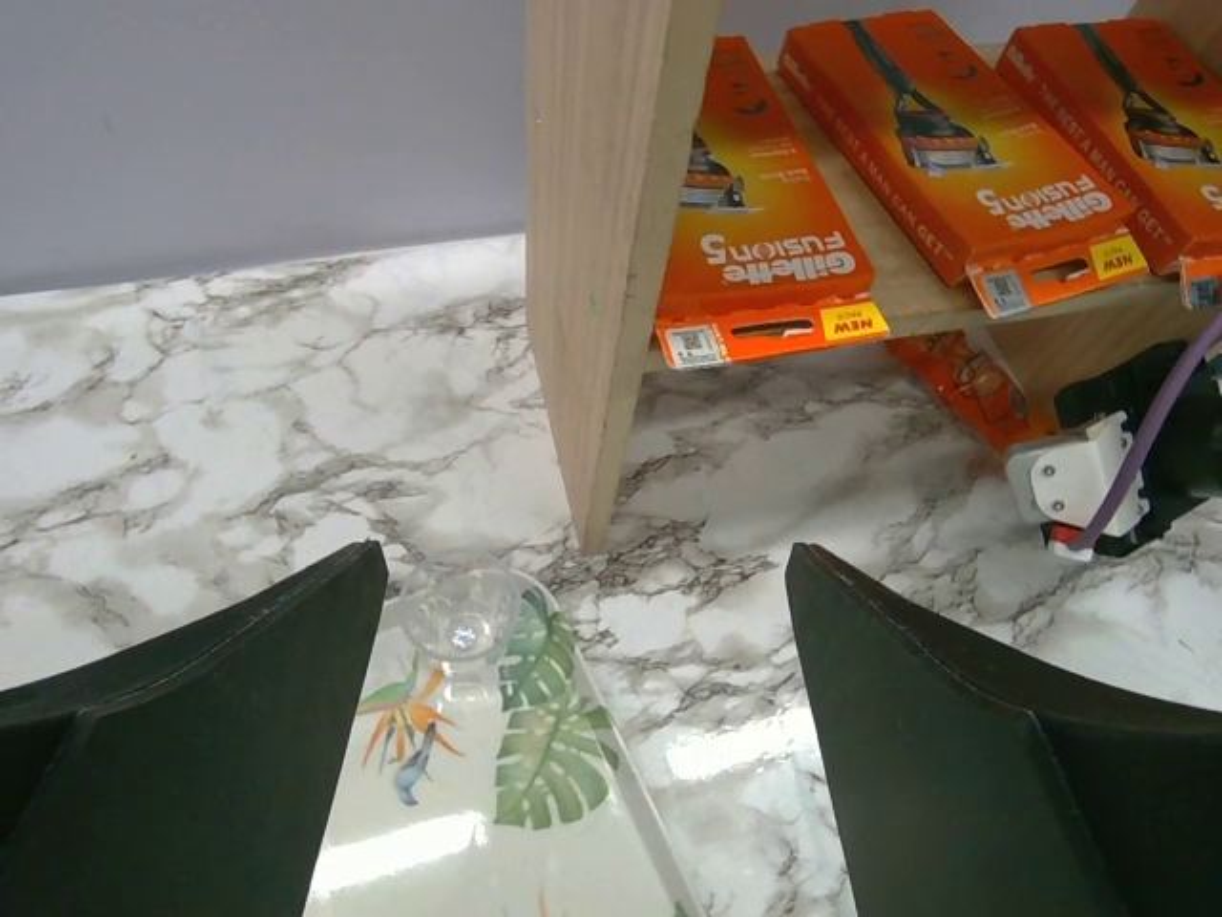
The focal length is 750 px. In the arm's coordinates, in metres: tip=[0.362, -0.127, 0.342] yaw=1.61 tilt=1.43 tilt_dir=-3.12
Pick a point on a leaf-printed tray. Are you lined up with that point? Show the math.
Leaf-printed tray: pixel (489, 797)
Going straight down, the gripper lands at: (542, 798)
Gap right in the image ≈ -0.029 m
Gap up in the image ≈ 0.000 m
Image right, in the arm's axes = (cos(yaw), sin(yaw)) = (cos(1.61), sin(1.61)) = (-0.039, 0.999)
Image up, in the arm's axes = (-sin(yaw), cos(yaw)) = (-0.999, -0.039)
Move = gap right × image right + gap up × image up = -0.029 × (-0.039, 0.999) + 0.000 × (-0.999, -0.039) = (0.001, -0.029) m
Target = tip + move = (0.362, -0.127) + (0.001, -0.029) = (0.363, -0.156) m
Length of the move = √(0.001² + (-0.029)²) = 0.029 m
Lined up (within 0.02 m)? 0.029 ≥ 0.02, so no
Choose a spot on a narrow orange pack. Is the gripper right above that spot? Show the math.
Narrow orange pack: pixel (999, 201)
Going straight down, the gripper lands at: (542, 798)
Gap right in the image ≈ 0.198 m
Gap up in the image ≈ 0.229 m
Image right, in the arm's axes = (cos(yaw), sin(yaw)) = (cos(1.61), sin(1.61)) = (-0.039, 0.999)
Image up, in the arm's axes = (-sin(yaw), cos(yaw)) = (-0.999, -0.039)
Move = gap right × image right + gap up × image up = 0.198 × (-0.039, 0.999) + 0.229 × (-0.999, -0.039) = (-0.236, 0.189) m
Target = tip + move = (0.362, -0.127) + (-0.236, 0.189) = (0.126, 0.062) m
Length of the move = √((-0.236)² + 0.189²) = 0.302 m
Lined up (within 0.02 m)? 0.302 ≥ 0.02, so no
